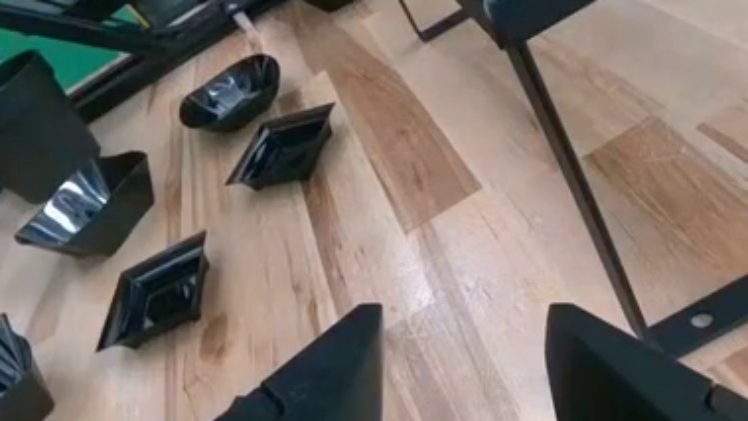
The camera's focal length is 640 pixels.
Are the robot's fingers to the right of the glossy black dish at [231, 99]?
yes
Can you tell me which way the gripper should slide sideways to avoid the small glossy black square plate at [285, 149]?
right
